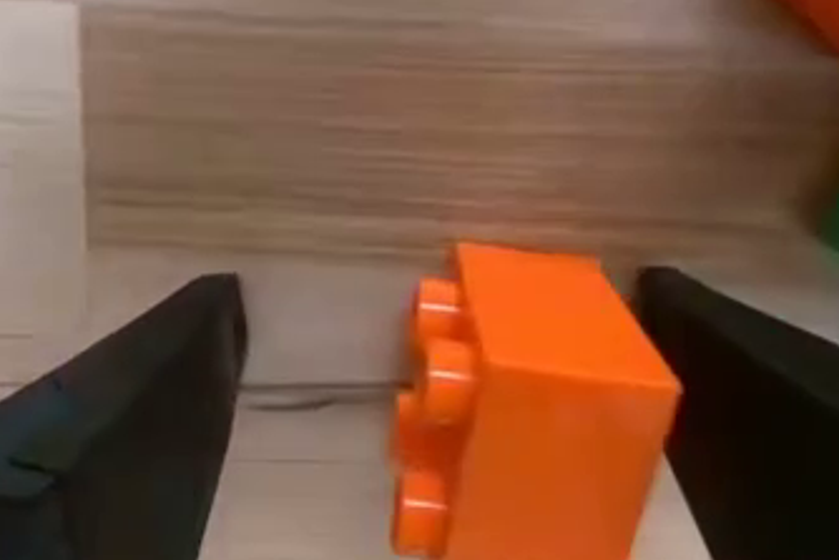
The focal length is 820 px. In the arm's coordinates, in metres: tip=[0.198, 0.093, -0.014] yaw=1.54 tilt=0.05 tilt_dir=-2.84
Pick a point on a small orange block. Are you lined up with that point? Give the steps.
Small orange block: pixel (531, 428)
Spot straight below the gripper: (447, 305)
Gap right in the image ~ 0.005 m
Gap up in the image ~ 0.004 m
Image right, in the arm's axes = (cos(yaw), sin(yaw)) = (cos(1.54), sin(1.54)) = (0.031, 1.000)
Image up, in the arm's axes = (-sin(yaw), cos(yaw)) = (-1.000, 0.031)
Move = gap right * image right + gap up * image up = 0.005 * (0.031, 1.000) + 0.004 * (-1.000, 0.031) = (-0.004, 0.005) m
New position = tip + move = (0.198, 0.093) + (-0.004, 0.005) = (0.194, 0.098) m
Length of the move = sqrt((-0.004)**2 + 0.005**2) = 0.006 m
Lined up (within 0.02 m)? 0.006 < 0.02, so yes
